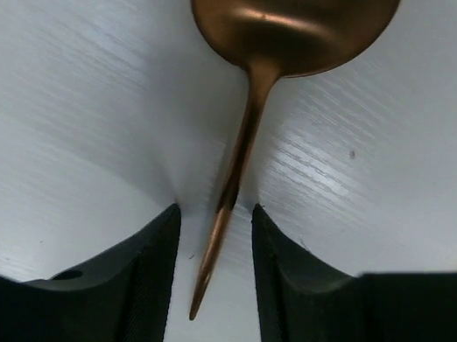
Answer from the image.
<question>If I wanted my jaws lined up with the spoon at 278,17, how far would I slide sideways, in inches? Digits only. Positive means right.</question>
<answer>0.8</answer>
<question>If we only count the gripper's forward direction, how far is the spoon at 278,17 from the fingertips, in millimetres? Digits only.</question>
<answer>6</answer>
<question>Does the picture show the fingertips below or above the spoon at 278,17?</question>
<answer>below</answer>
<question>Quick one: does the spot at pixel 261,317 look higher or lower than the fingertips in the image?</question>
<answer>lower</answer>
